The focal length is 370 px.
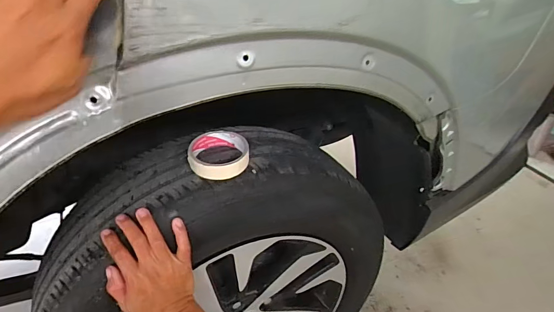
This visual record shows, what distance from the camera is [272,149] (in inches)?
23.16

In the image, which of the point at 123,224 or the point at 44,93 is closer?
the point at 44,93

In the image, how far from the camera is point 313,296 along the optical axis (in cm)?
77.4

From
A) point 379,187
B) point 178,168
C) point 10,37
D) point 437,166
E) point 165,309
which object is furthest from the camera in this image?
point 379,187

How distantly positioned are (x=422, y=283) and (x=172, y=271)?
3.289ft

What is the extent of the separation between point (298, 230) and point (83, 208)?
33.3 centimetres

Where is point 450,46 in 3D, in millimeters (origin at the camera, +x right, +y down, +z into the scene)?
(524, -331, 1113)

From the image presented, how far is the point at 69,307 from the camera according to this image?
492 mm

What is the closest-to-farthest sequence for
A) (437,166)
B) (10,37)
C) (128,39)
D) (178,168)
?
(10,37), (128,39), (178,168), (437,166)

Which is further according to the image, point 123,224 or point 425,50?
point 425,50

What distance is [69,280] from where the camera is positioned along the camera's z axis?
49.2 cm

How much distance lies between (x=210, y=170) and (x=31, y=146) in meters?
0.219

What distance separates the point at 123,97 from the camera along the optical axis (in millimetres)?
373

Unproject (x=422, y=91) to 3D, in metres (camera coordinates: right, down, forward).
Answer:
(0.233, -0.104, 0.592)

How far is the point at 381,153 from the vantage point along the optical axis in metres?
0.821

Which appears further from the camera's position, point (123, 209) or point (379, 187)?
point (379, 187)

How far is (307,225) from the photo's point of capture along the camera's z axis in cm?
62.4

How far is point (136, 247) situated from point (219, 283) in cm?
20.8

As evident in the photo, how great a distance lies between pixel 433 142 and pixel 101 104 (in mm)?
540

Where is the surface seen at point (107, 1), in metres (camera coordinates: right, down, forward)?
(-0.137, -0.125, 0.299)

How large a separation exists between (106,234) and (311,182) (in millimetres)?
301

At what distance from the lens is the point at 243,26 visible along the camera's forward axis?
0.381 m

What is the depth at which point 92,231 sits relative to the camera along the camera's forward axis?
0.507 metres
